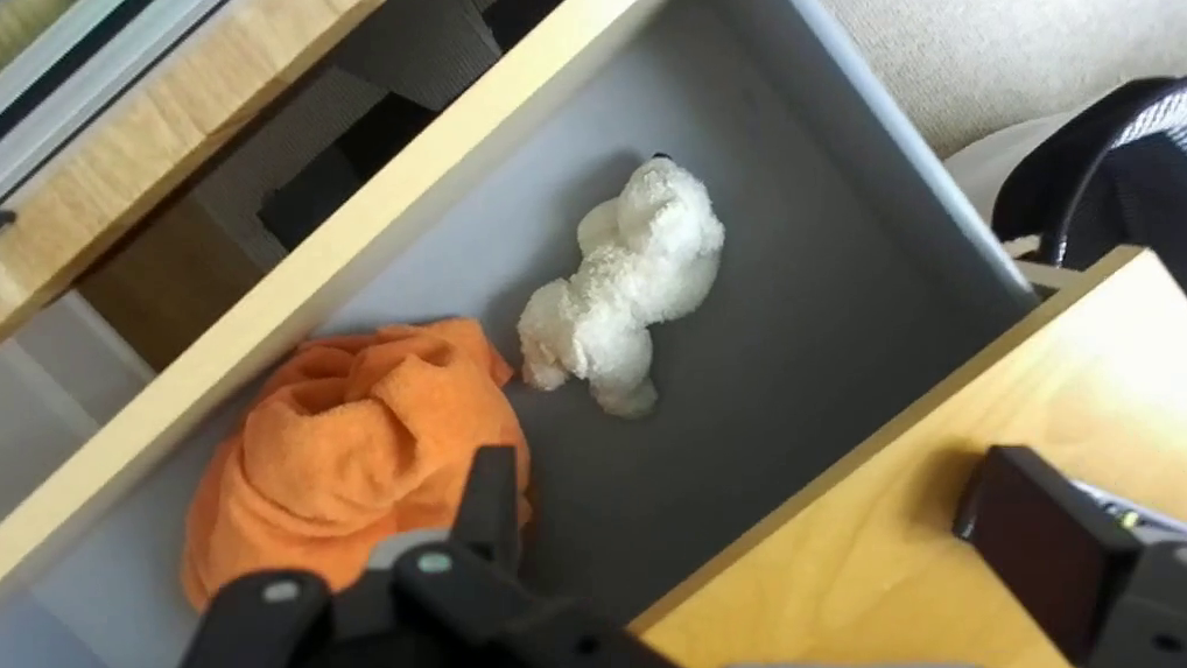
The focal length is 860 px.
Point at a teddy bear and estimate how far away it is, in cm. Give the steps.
Position in the image: (631, 278)
Opposite edges: (578, 378), (682, 167)
Apparent size = sqrt((682 - 578)^2 + (378 - 167)^2) = 235 px
Actual size: about 15.8 cm
Distance = focal length * actual size / apparent size = 860 * 15.8 / 235 = 57.8 cm
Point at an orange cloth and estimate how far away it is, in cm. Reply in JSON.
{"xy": [353, 452], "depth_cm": 54.5}
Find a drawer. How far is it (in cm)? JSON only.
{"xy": [817, 300], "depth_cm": 64.8}
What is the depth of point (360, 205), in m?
0.469
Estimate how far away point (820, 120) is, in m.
0.579
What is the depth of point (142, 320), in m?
1.130
